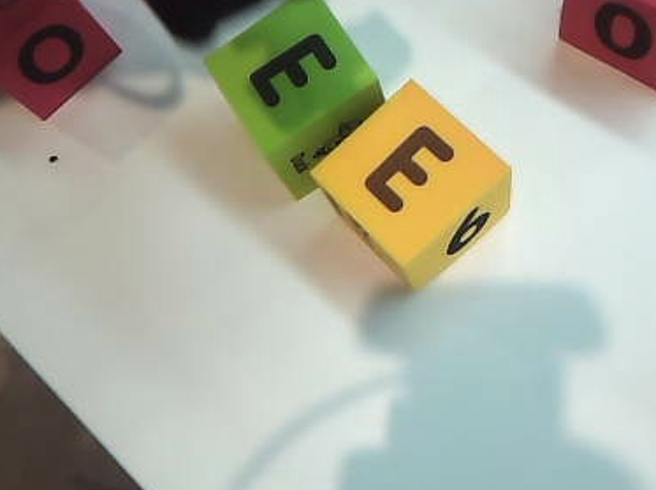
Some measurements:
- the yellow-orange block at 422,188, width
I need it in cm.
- Around 6.1 cm.
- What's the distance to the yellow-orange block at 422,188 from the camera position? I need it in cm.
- Around 27.5 cm.
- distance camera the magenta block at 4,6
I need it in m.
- Around 0.335 m.
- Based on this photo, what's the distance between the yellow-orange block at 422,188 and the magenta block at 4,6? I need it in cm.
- Around 19.6 cm.
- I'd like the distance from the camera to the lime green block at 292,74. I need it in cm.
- Around 29.6 cm.
